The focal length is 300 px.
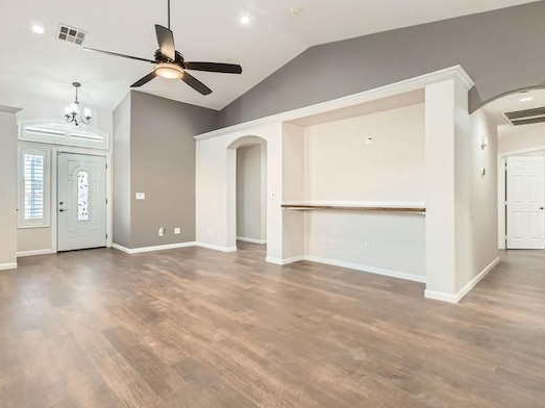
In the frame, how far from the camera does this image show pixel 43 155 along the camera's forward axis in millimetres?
5900

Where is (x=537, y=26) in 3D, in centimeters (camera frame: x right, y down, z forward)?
(300, -202, 345)

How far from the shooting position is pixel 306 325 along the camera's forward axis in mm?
2831

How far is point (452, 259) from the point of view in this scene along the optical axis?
3445mm

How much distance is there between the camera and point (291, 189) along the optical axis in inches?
212

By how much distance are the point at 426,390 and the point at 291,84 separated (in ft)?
16.7

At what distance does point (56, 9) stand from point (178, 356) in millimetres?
4293

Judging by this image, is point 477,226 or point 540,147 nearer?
point 477,226

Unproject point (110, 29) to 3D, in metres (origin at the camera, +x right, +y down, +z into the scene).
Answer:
(-2.30, -2.48, 4.04)

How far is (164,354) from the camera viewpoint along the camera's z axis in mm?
2265

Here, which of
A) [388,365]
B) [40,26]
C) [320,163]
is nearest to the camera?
[388,365]

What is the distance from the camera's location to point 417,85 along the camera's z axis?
3.63 meters

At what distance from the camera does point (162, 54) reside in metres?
2.99

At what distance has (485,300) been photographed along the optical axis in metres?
3.58

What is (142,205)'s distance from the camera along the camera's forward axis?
6177 millimetres

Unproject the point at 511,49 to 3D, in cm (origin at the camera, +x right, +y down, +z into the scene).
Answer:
(282, -184, 359)

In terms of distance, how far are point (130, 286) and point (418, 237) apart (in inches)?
160

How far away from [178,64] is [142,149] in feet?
11.5

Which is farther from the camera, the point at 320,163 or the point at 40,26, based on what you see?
the point at 320,163

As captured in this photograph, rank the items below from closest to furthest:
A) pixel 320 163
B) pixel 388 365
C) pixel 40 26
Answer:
pixel 388 365, pixel 40 26, pixel 320 163

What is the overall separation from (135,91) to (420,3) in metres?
5.19

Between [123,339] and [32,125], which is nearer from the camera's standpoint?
[123,339]

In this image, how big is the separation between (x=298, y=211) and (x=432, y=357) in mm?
3475
